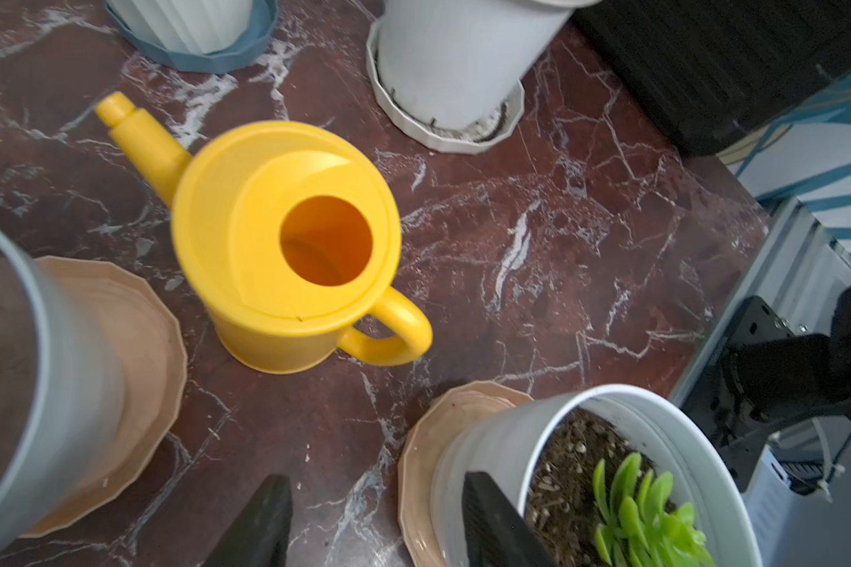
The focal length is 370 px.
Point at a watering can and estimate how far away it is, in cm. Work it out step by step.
Position in the image: (284, 212)
Endpoints: (183, 270), (374, 166)
Size in the image = sqrt((374 - 183)^2 + (270 - 166)^2) = 217 px
Physical size ≈ 9.5 cm
Distance = focal length * physical size / size in the image = 370 * 9.5 / 217 = 16.2 cm
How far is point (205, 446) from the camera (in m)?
0.222
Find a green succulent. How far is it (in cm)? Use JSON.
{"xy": [646, 539], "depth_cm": 16.5}
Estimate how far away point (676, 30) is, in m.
0.400
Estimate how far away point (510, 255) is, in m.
0.332
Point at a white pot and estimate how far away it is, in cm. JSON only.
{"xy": [498, 446], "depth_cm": 17.7}
